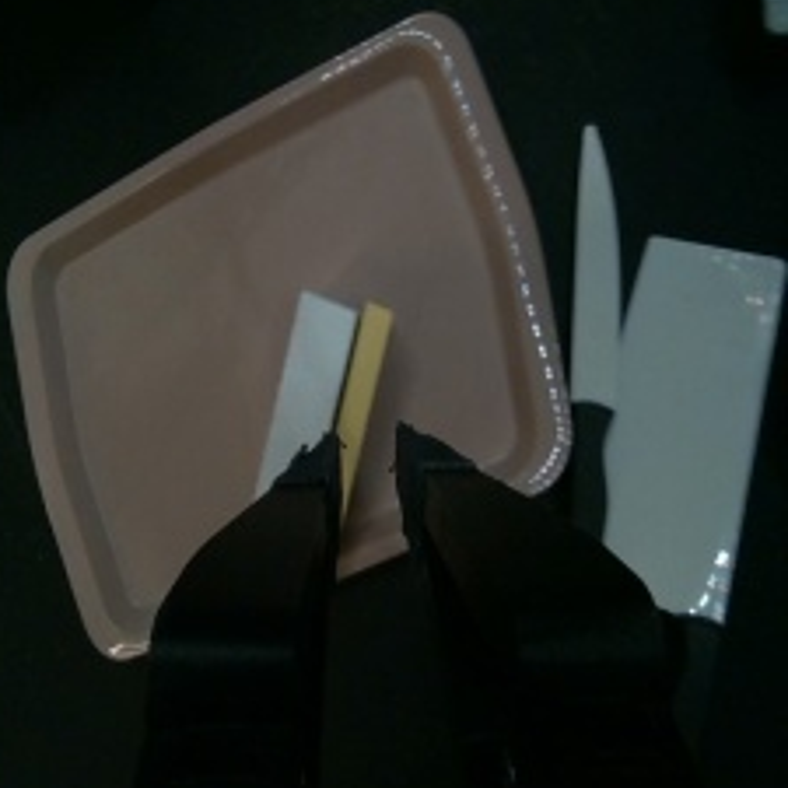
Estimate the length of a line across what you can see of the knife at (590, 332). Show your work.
Actual size ~ 1.6 cm
Opposite edges: (572, 332), (618, 332)
Size in the image = 618 - 572 = 46 px
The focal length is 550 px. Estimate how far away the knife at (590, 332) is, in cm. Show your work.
Depth = focal length * actual size / size in the image = 550 * 1.6 / 46 = 19.1 cm
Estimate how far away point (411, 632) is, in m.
0.219
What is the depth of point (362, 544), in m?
0.218
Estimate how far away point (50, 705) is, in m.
0.246
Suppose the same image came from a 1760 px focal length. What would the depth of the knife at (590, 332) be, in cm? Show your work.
Depth = focal length * actual size / size in the image = 1760 * 1.6 / 46 = 61.2 cm
